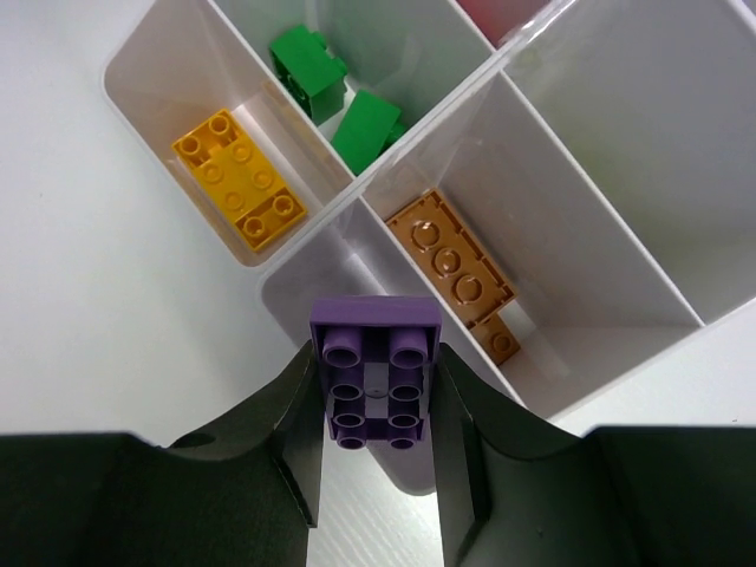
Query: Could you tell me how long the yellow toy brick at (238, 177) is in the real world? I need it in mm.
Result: Around 62 millimetres, longest side.
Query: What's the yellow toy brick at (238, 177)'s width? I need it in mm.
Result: 31 millimetres wide.
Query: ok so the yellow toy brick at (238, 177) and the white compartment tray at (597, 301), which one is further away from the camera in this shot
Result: The yellow toy brick is more distant.
